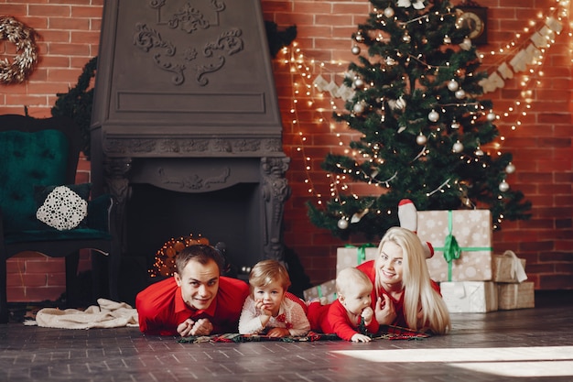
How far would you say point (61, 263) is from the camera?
5.92 metres

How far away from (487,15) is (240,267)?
2.75 meters

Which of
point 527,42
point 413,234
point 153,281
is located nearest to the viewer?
point 413,234

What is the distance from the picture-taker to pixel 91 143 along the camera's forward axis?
566cm

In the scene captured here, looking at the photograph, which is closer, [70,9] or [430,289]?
[430,289]

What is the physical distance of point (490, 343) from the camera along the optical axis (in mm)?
3617

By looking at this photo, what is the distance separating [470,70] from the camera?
564cm

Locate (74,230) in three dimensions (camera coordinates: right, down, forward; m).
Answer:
(-1.21, 0.23, 4.87)

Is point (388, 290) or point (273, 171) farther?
point (273, 171)

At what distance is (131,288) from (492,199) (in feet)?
7.97

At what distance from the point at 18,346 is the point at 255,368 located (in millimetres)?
1240

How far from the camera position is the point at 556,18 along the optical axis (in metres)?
6.68

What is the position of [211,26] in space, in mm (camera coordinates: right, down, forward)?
(-505, -1115, 5754)

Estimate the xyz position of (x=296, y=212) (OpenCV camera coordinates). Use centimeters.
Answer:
(7, 16, 632)

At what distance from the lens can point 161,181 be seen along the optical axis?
550 centimetres

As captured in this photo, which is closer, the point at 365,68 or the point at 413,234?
the point at 413,234

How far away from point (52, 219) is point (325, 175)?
2196 millimetres

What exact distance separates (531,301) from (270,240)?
174 centimetres

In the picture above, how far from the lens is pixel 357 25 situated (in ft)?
20.3

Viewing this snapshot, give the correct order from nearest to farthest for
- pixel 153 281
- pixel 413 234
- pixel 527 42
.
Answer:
1. pixel 413 234
2. pixel 153 281
3. pixel 527 42

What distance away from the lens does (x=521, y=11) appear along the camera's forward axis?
666 centimetres

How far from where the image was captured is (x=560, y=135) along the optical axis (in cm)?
675

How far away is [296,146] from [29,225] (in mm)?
2050
